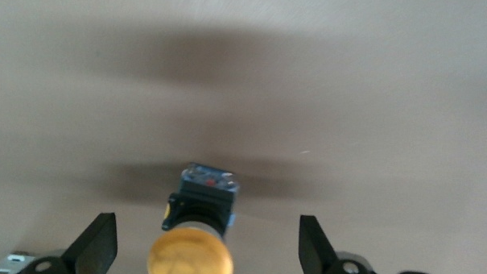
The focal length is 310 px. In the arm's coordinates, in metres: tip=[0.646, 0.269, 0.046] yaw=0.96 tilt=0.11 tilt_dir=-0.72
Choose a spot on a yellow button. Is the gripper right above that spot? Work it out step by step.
Yellow button: pixel (191, 263)
Going straight down, the gripper lands at: (210, 223)
Gap right in the picture ~ -0.007 m
Gap up in the picture ~ -0.002 m
Picture right, in the arm's axes = (cos(yaw), sin(yaw)) = (cos(0.96), sin(0.96)) = (0.574, 0.819)
Picture up, in the arm's axes = (-sin(yaw), cos(yaw)) = (-0.819, 0.574)
Move = gap right * picture right + gap up * picture up = -0.007 * (0.574, 0.819) + (-0.002) * (-0.819, 0.574) = (-0.002, -0.007) m
Target = tip + move = (0.646, 0.269) + (-0.002, -0.007) = (0.644, 0.262) m
Length of the move = sqrt((-0.002)**2 + (-0.007)**2) = 0.007 m
Lined up (within 0.02 m)? 0.007 < 0.02, so yes
